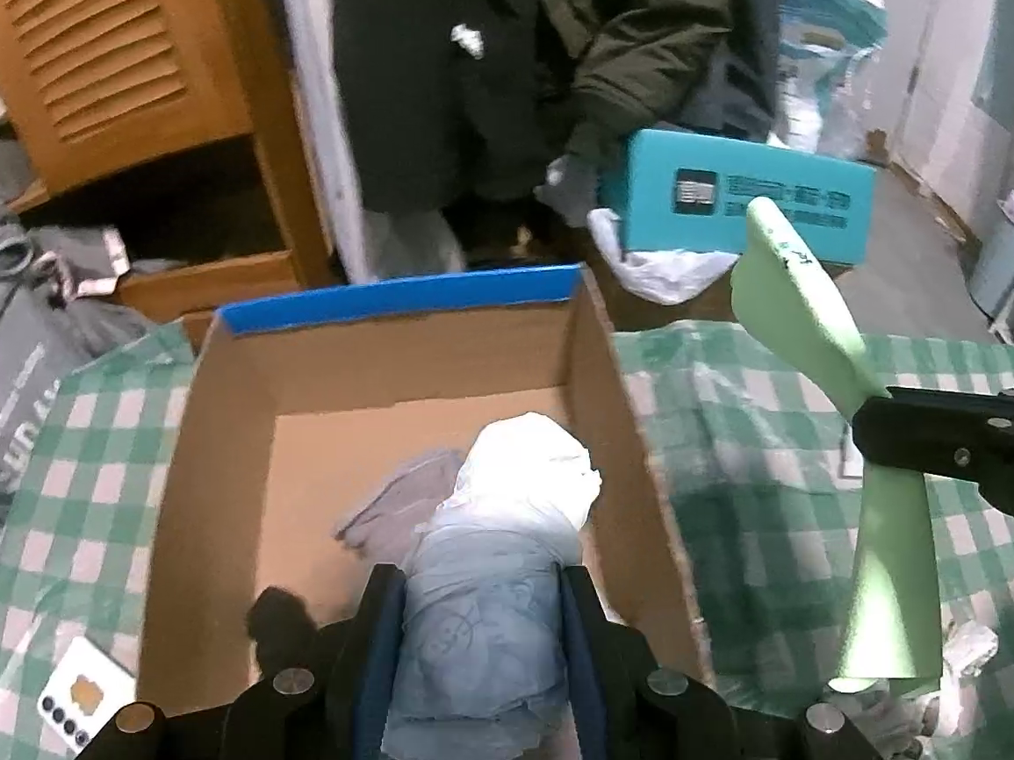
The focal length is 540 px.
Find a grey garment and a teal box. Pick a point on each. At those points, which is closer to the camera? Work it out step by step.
Grey garment: pixel (384, 524), depth ≈ 27.5 cm
Teal box: pixel (681, 191), depth ≈ 50.0 cm
Comparison: 27.5 < 50.0
Answer: grey garment
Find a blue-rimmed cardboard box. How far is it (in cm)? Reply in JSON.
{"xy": [320, 390], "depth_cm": 36.9}
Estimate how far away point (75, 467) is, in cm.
37.3
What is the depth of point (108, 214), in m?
0.771
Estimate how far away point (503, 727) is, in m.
0.097
